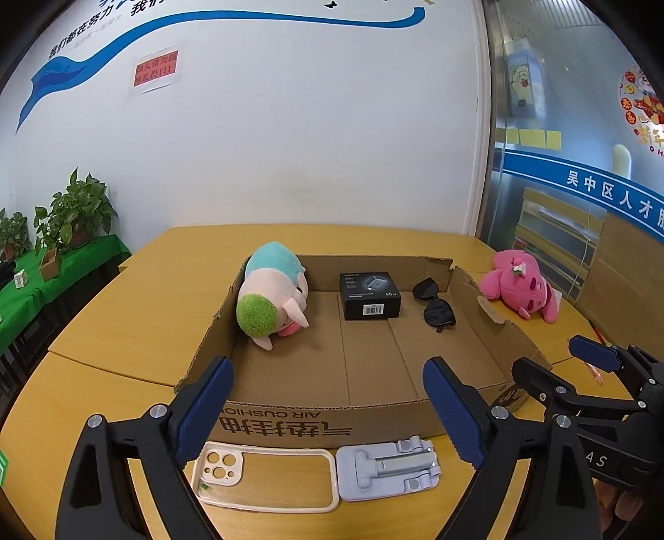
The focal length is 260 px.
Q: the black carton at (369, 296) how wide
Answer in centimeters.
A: 10.4 centimeters
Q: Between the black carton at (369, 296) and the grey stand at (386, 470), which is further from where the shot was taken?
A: the black carton
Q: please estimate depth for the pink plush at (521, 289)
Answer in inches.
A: 17.9 inches
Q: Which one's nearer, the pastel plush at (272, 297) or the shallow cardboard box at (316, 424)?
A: the shallow cardboard box
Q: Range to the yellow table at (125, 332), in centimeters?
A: 36.3 centimeters
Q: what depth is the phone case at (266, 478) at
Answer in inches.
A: 8.0 inches
